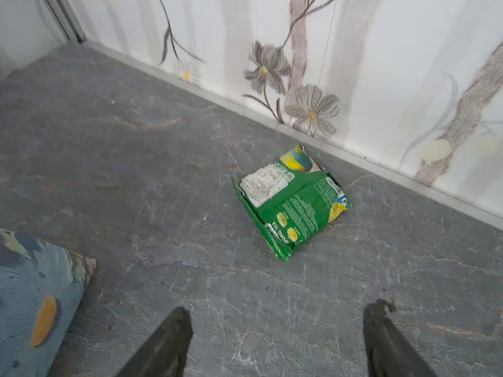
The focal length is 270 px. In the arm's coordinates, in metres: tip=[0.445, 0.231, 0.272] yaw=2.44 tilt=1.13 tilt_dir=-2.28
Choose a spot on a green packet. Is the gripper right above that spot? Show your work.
Green packet: at (292, 196)
Spot straight below the gripper: (265, 372)
Error right in the picture ≈ 0.034 m
Error up in the picture ≈ 0.184 m
Picture right, in the arm's axes = (cos(yaw), sin(yaw)) = (cos(2.44), sin(2.44)) = (-0.764, 0.645)
Picture up, in the arm's axes = (-sin(yaw), cos(yaw)) = (-0.645, -0.764)
Move = error right · picture right + error up · picture up = 0.034 · (-0.764, 0.645) + 0.184 · (-0.645, -0.764) = (-0.145, -0.119) m
Goal = tip + move = (0.445, 0.231) + (-0.145, -0.119) = (0.300, 0.112) m
Length of the move = √((-0.145)² + (-0.119)²) = 0.188 m
Lined up (within 0.02 m)? 0.188 ≥ 0.02, so no
